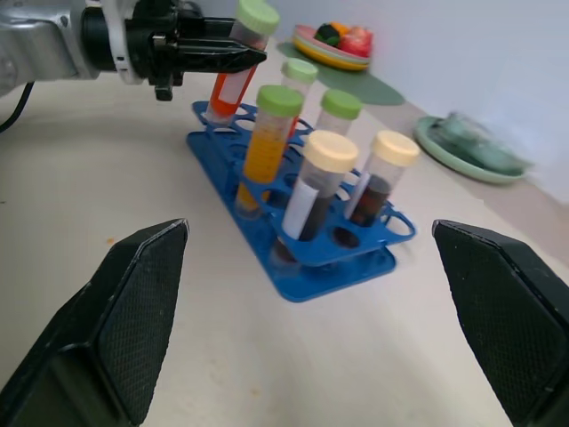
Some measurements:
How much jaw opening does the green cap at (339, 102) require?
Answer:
3.4 centimeters
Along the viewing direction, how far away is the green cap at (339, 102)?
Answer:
30.0 centimeters
